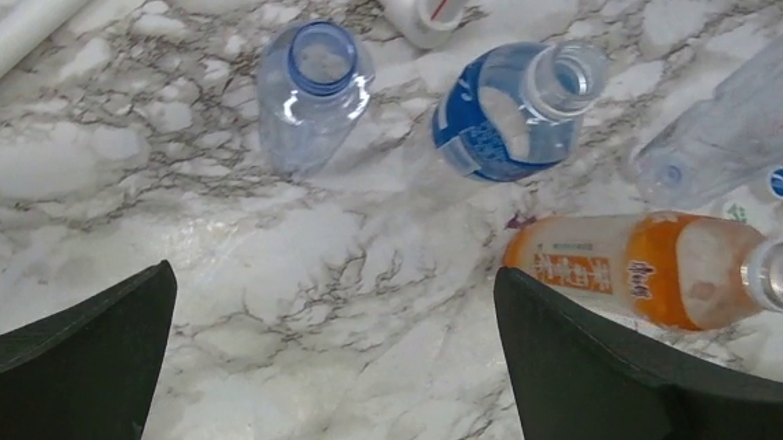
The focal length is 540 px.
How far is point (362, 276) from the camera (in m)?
0.401
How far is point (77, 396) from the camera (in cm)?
9.7
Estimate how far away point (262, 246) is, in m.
0.390
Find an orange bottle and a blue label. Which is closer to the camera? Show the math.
Orange bottle: at (690, 272), depth ≈ 24.3 cm
Blue label: at (468, 140), depth ≈ 27.6 cm
Comparison: 24.3 < 27.6
Closer: orange bottle
